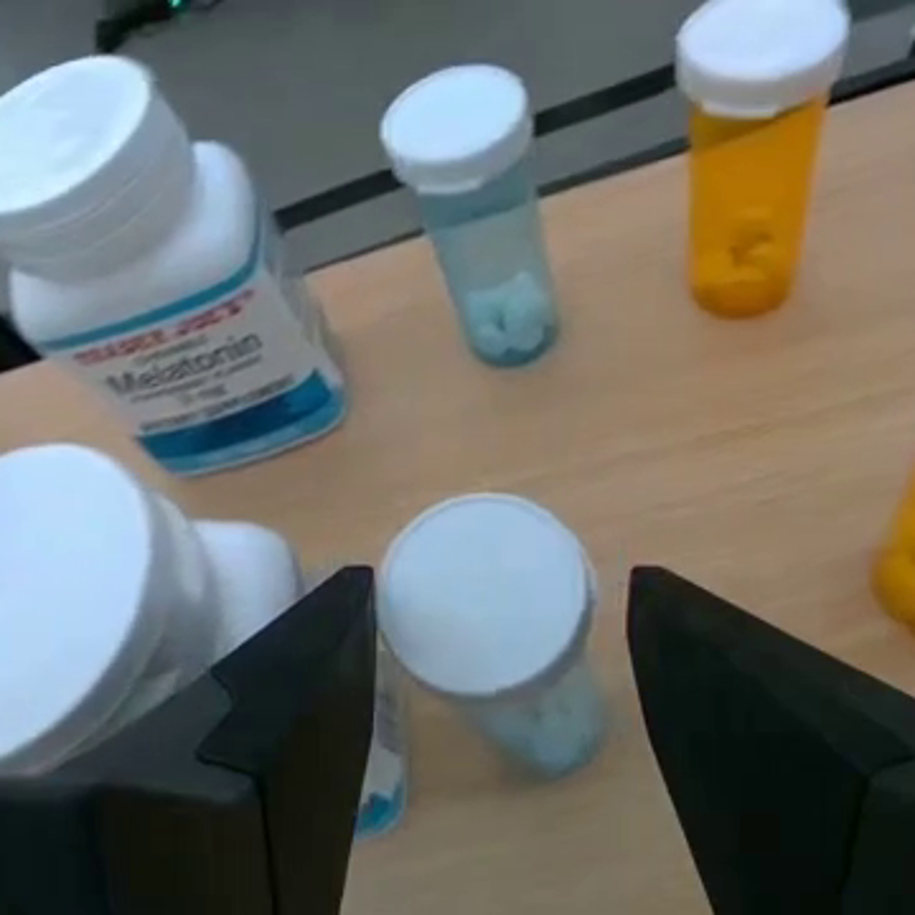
For the fingers to line up with the pale blue bottle, the hand should shift 0.2 centimeters to the left.
Seen from the camera, the pale blue bottle lies at a depth of 9.7 centimeters.
